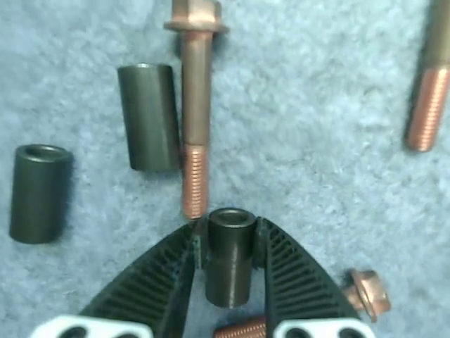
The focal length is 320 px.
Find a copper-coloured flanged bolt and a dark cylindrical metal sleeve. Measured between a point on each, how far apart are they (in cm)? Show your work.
Copper-coloured flanged bolt: at (197, 17), depth: about 9.2 cm
Dark cylindrical metal sleeve: at (43, 167), depth: about 10.9 cm
Offset in the image plane: about 7.0 cm
Depth offset = 10.9 - 9.2 = 1.7 cm
Straight-line distance = sqrt(offset in the image plane^2 + depth offset^2) = sqrt(7.0^2 + 1.7^2) = 7.2 cm
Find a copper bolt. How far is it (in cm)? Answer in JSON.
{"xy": [368, 295], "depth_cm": 11.8}
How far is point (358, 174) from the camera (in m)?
0.12
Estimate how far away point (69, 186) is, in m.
0.12
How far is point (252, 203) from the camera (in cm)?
12.3
